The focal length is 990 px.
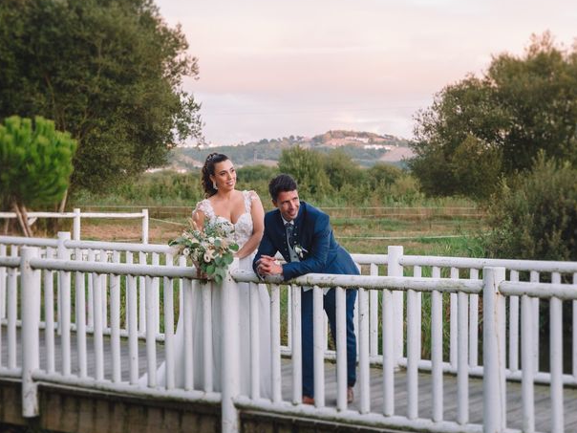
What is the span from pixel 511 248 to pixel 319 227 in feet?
16.7

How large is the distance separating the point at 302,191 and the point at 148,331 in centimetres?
4208

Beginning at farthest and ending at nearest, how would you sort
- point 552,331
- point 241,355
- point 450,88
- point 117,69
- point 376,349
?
point 450,88
point 117,69
point 376,349
point 241,355
point 552,331

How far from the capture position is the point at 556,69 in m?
37.9

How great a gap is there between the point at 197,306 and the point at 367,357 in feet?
4.37

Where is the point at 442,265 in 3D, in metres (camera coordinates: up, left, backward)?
(-0.38, -1.21, -7.76)

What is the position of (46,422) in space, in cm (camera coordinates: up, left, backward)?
(-151, 179, -729)

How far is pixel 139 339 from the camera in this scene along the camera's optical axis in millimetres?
9581

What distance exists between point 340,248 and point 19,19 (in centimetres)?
2471

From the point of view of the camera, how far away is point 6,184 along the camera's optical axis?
1952 cm

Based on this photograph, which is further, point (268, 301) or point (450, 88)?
point (450, 88)

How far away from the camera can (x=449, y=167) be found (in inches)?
1438

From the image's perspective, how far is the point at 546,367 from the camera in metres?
10.1

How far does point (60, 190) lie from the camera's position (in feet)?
70.5

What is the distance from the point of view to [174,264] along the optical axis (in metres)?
11.1

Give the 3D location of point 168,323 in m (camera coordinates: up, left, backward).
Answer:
(-0.70, 0.79, -6.50)

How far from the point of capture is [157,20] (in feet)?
106

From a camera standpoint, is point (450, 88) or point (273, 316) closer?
point (273, 316)

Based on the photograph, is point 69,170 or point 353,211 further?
point 353,211

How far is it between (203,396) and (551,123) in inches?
1285

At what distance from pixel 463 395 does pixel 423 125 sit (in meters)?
33.6

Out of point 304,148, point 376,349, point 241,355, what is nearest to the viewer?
point 241,355

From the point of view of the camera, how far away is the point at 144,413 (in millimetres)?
6775
